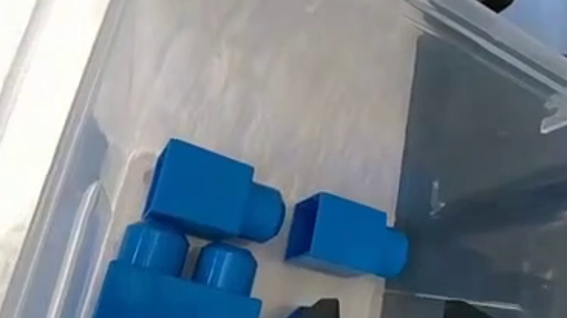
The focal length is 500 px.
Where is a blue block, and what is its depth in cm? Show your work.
Position in the image: (206, 198)
Edge pixels: (154, 175), (281, 219)
Apparent size = sqrt((281 - 154)**2 + (219 - 175)**2) = 134 px
True size ~ 5.8 cm
Distance from the camera = focal length * true size / apparent size = 500 * 5.8 / 134 = 21.6 cm
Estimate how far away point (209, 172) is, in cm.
20.5
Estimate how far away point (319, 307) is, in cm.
10.0
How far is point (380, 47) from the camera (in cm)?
29.9
